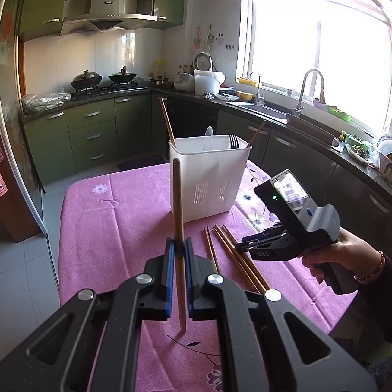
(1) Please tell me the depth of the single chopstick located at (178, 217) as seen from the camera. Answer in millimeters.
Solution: 131 millimeters
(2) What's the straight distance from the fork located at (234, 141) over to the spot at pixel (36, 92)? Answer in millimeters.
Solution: 2106 millimeters
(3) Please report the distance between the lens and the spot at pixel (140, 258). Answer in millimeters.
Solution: 300 millimeters
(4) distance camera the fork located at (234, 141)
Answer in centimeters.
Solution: 35.7 centimeters
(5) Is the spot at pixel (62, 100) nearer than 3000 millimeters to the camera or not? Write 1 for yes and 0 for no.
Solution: 1
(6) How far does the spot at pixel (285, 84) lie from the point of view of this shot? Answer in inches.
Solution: 50.6 inches
